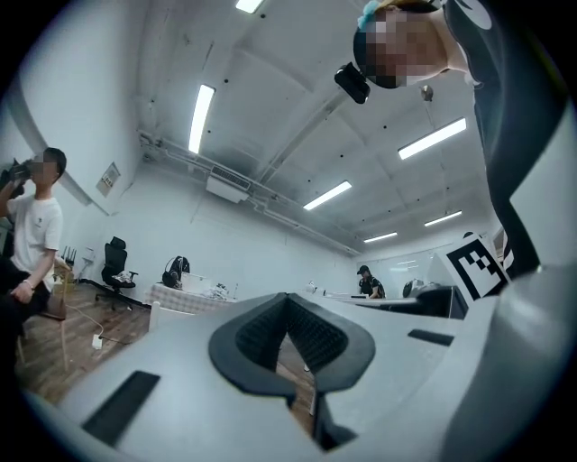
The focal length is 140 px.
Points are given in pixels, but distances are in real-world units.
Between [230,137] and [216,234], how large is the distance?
2199 millimetres

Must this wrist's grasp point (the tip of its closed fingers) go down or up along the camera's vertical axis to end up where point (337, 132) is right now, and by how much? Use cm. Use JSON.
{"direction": "up", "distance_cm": 187.2}

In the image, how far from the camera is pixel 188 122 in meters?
1.853

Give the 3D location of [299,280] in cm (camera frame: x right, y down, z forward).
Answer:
(39.1, 166.3, 409.9)

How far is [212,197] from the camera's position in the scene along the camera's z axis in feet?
10.570

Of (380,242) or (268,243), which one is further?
(380,242)

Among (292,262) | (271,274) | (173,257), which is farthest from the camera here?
(292,262)

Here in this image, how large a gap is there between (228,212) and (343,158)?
10.157ft

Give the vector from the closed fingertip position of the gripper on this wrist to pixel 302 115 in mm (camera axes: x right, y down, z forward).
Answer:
(248, -1963, 1793)

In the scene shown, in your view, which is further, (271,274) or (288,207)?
(288,207)

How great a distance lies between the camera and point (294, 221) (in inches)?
150.91

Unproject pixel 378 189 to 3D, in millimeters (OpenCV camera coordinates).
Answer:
(2604, -1106, 3389)

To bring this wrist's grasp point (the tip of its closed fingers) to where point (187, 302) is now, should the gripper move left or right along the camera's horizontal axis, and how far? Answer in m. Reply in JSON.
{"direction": "left", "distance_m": 1.111}

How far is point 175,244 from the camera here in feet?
8.129

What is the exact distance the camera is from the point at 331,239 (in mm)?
4587

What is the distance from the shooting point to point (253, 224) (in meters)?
3.731

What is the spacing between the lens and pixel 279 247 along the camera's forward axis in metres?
4.003

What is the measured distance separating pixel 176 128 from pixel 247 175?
2002 millimetres

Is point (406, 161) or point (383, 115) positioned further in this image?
point (406, 161)

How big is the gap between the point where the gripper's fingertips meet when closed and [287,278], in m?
4.024

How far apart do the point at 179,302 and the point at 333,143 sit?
3533mm

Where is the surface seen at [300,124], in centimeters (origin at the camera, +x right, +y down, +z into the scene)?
(23.6, -183.7, 205.7)

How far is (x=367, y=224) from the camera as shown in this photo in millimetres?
5188

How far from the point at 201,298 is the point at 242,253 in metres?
2.084

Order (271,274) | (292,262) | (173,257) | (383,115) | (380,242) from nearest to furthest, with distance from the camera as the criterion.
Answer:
1. (383,115)
2. (173,257)
3. (271,274)
4. (292,262)
5. (380,242)

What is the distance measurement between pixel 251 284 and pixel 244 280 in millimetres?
206

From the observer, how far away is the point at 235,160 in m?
2.890
